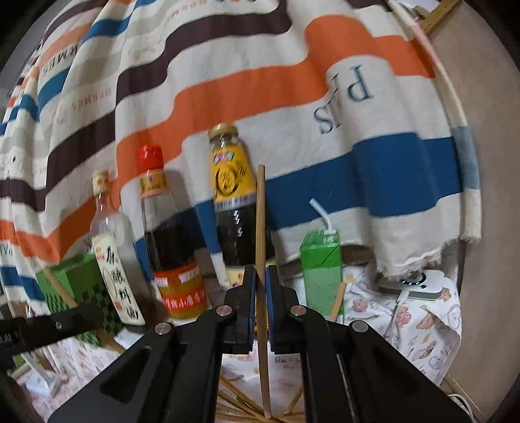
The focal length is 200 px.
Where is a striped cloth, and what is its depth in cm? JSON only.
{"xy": [227, 81], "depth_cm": 19.7}
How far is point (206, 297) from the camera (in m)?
0.24
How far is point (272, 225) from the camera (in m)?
0.25
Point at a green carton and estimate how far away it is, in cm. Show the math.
Location: (322, 270)
Opposite edges: (299, 260), (342, 258)
Size in the image = √((342 − 299)² + (260 − 258)²) = 43 px
True size ≈ 4.2 cm
Distance from the camera = focal length × true size / size in the image = 200 × 4.2 / 43 = 19.5 cm
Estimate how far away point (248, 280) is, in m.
0.10
